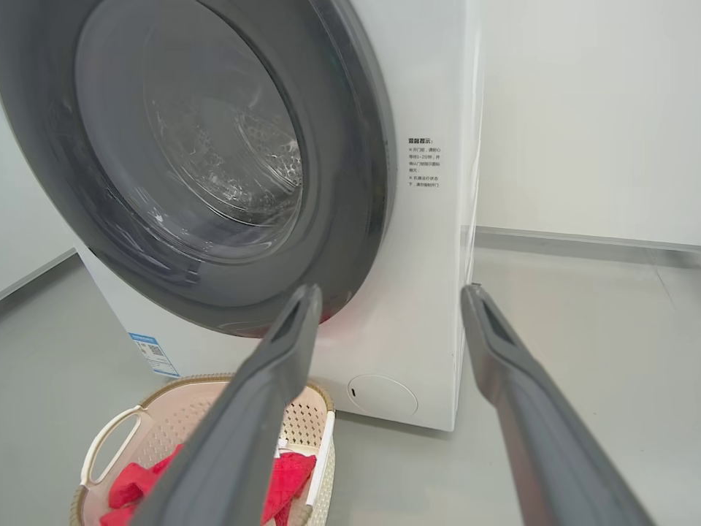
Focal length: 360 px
(1) More than 30 cm between the camera and the spot at pixel (673, 440)?
Solution: yes
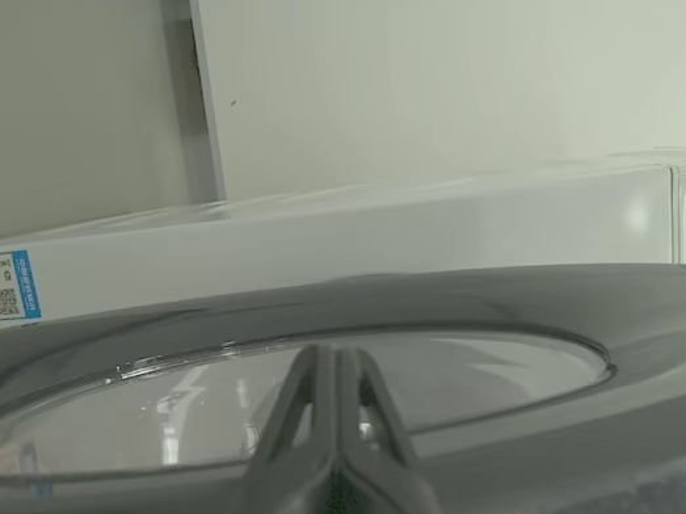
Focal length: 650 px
(2) More than 50 cm between the camera and the spot at pixel (593, 110)?
Solution: yes
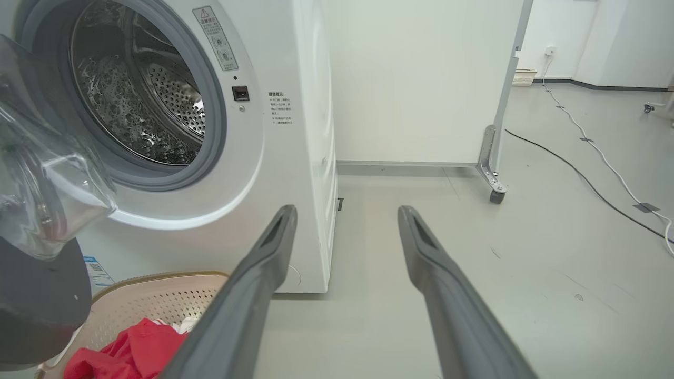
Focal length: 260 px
(3) More than 20 cm between the camera and the spot at pixel (278, 140)?
Solution: yes
